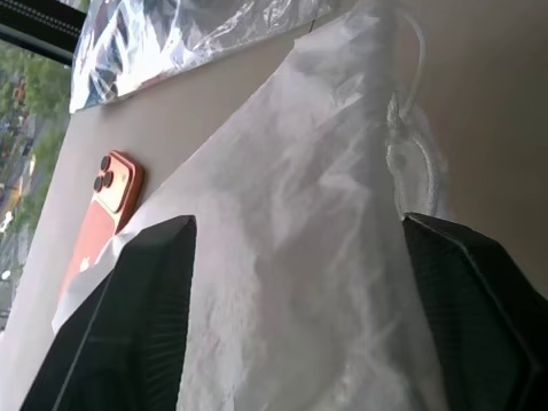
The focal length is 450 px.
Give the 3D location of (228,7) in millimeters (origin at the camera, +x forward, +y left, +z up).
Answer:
(280, 28, 124)

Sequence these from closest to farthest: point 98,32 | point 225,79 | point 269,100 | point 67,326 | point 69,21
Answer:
point 67,326 < point 269,100 < point 225,79 < point 98,32 < point 69,21

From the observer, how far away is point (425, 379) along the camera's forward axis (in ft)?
0.244

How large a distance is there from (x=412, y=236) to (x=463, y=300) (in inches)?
0.71

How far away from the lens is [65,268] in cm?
42.1

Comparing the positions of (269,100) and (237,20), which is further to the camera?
(237,20)

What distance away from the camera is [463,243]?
7.5 centimetres

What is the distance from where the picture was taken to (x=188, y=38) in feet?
0.999

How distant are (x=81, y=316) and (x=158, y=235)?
20 mm

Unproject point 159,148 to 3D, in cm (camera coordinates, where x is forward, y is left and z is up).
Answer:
(31.9, 8.1, 4.1)

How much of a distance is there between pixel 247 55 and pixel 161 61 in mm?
95

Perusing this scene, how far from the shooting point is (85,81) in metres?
0.413

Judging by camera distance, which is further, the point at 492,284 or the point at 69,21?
the point at 69,21

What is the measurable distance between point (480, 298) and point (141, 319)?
0.049m

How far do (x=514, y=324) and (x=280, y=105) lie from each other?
9.7cm

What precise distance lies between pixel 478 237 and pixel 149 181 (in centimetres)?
27.8

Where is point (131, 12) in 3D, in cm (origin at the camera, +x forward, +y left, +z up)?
(33.4, 10.7, 14.6)

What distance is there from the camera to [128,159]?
1.111 ft

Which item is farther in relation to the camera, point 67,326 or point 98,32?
point 98,32

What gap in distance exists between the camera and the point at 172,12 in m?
0.318

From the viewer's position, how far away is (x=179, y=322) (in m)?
0.080

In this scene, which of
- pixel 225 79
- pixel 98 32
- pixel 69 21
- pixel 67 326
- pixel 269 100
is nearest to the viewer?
pixel 67 326

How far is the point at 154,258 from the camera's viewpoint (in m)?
0.074
